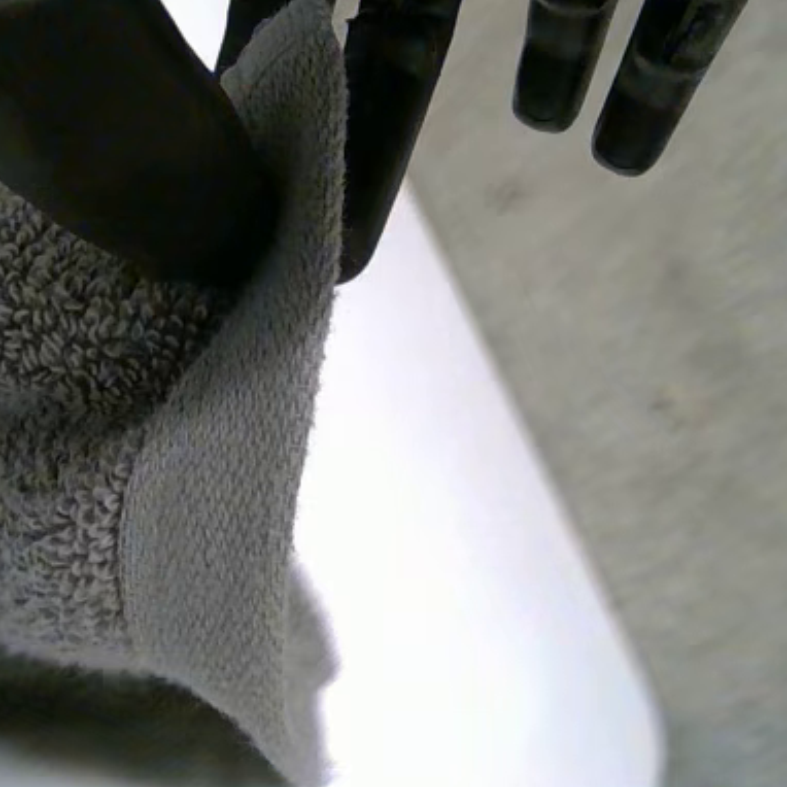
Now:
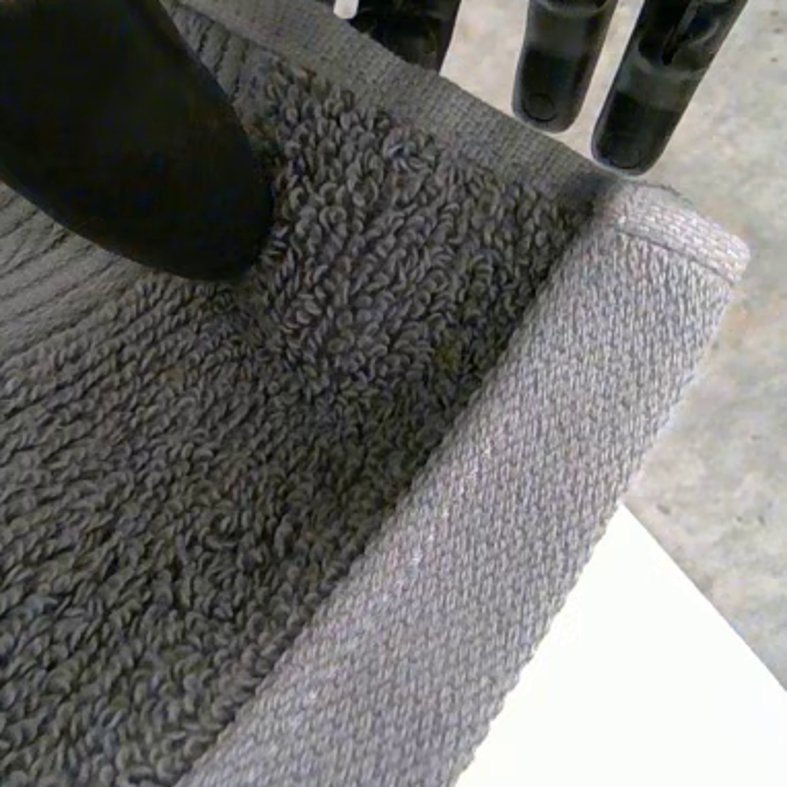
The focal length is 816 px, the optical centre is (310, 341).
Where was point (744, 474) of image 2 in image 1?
[674, 529]
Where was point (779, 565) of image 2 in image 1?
[678, 607]
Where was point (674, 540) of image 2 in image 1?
[604, 565]
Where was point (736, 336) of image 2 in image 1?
[699, 423]
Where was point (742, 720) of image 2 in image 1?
[608, 710]
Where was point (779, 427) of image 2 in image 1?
[711, 502]
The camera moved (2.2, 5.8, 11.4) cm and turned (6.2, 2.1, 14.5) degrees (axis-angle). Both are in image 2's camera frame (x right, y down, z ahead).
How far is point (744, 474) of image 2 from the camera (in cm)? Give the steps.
Same point in image 1: (674, 529)
Lens distortion: small
With the camera's turn undone = (674, 529) rotated by (-6.2, -2.1, -14.5) degrees = (694, 524)
Disparity in x = 694 - 744 = -50 px
Pixels from centre = 694 - 310 = 384 px
Depth = (focal length * move right - pixels from centre * move ahead) / disparity = (816 * 2.2 - 384 * 11.4) / (-50) = (1795.2 - 4377.6) / (-50) = -2582.4 / (-50) = 51.6 cm
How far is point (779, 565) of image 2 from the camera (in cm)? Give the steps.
Same point in image 1: (678, 607)
Lens distortion: small
With the camera's turn undone = (678, 607) rotated by (-6.2, -2.1, -14.5) degrees = (722, 601)
Disparity in x = 722 - 779 = -57 px
Pixels from centre = 722 - 310 = 412 px
Depth = (focal length * move right - pixels from centre * move ahead) / disparity = (816 * 2.2 - 412 * 11.4) / (-57) = (1795.2 - 4696.8) / (-57) = -2901.6 / (-57) = 50.9 cm
